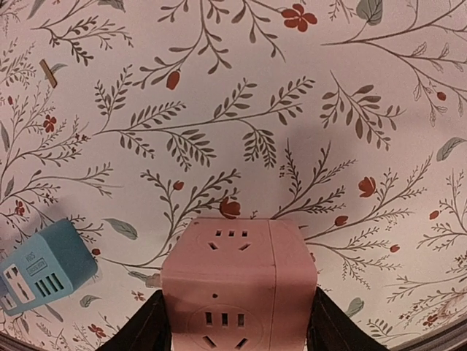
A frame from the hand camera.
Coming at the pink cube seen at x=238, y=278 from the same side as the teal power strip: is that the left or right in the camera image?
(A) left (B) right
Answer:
A
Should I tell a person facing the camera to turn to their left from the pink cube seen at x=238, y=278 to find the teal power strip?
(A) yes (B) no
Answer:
B
